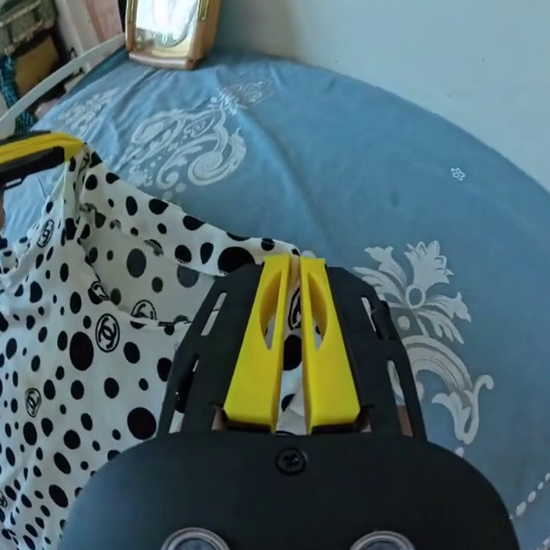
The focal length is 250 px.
Q: how far behind the surface at x=98, y=421, depth-wise, is the surface at x=169, y=128?
A) 364 millimeters
B) 174 millimeters
C) 763 millimeters
A: B)
Q: Depth reading at the surface at x=462, y=401?
A) 793 millimeters
B) 495 millimeters
C) 309 millimeters
D) 193 millimeters
A: D)
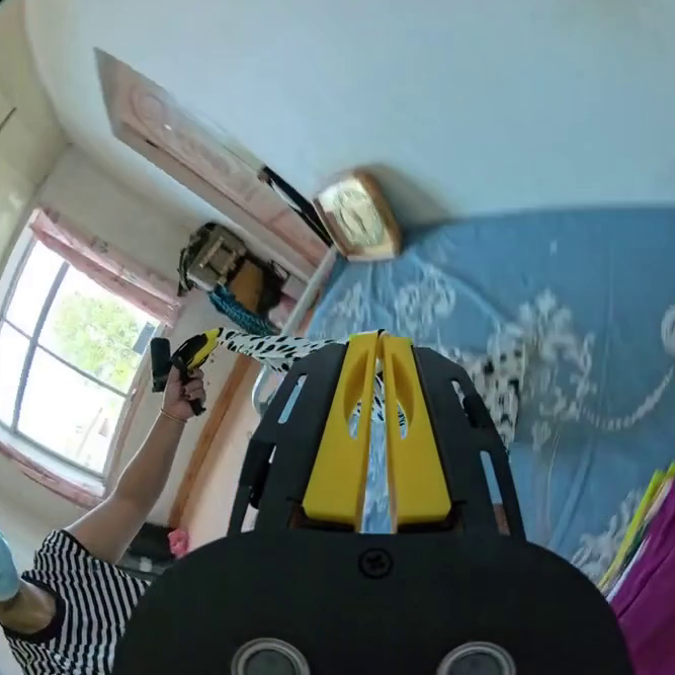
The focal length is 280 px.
Q: how far behind the surface at x=350, y=134, depth-wise, is the surface at x=328, y=214?
A) 420 millimeters
B) 895 millimeters
C) 1906 millimeters
A: A)
Q: Depth reading at the surface at x=415, y=252?
A) 260 millimeters
B) 411 millimeters
C) 1031 millimeters
D) 651 millimeters
A: C)
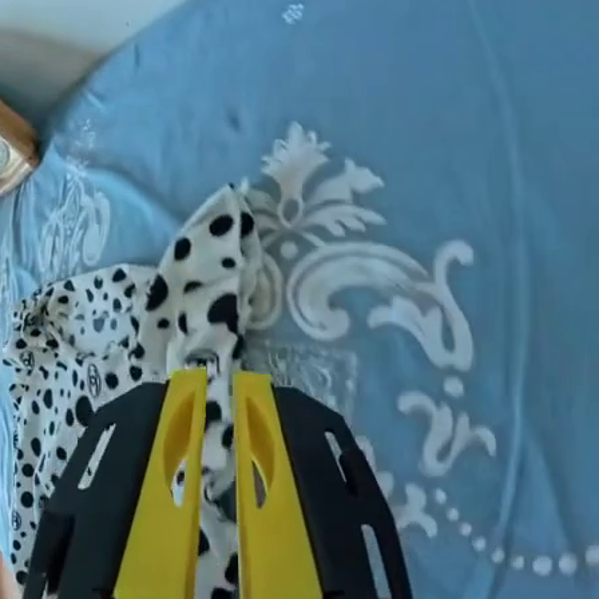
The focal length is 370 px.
Q: how far behind the surface at x=116, y=155, depth-wise, is the surface at x=79, y=115?
A) 108 millimeters
B) 190 millimeters
A: A)
Q: Depth reading at the surface at x=482, y=106?
A) 27 millimeters
B) 112 millimeters
C) 227 millimeters
D) 55 millimeters
A: C)
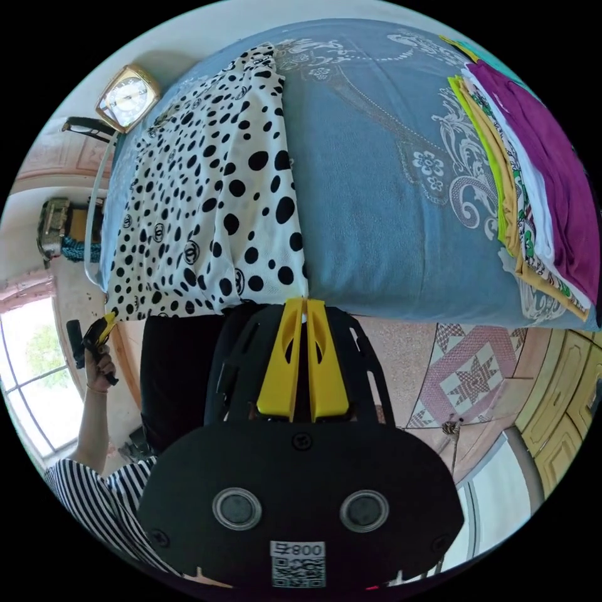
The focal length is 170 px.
Q: how far behind the surface at x=300, y=272, depth-wise, is the surface at x=404, y=353?
A) 740 millimeters
B) 518 millimeters
A: B)
Q: Depth reading at the surface at x=456, y=345?
A) 311 millimeters
B) 624 millimeters
C) 1249 millimeters
D) 2503 millimeters
A: B)
